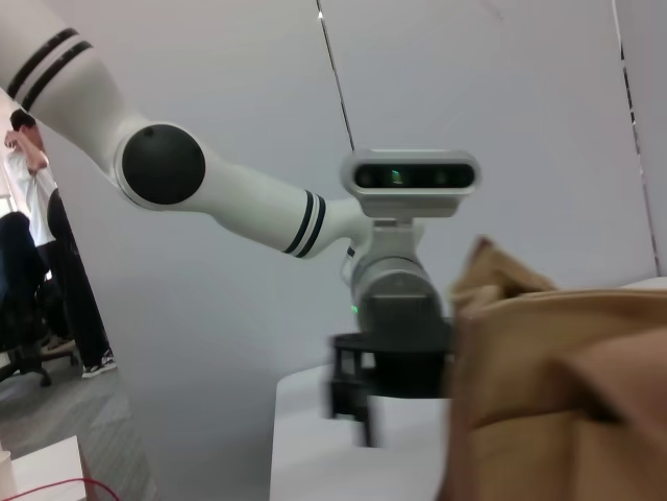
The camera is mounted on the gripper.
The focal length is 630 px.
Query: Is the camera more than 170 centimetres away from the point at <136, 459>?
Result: yes
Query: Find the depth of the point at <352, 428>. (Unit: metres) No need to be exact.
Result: 0.71 metres
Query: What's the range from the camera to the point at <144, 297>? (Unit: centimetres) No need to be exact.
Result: 88 centimetres
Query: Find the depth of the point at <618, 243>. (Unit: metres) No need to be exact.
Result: 0.98 metres
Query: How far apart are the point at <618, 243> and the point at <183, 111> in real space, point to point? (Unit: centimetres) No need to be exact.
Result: 67 centimetres
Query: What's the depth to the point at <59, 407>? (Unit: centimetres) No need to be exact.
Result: 374 centimetres
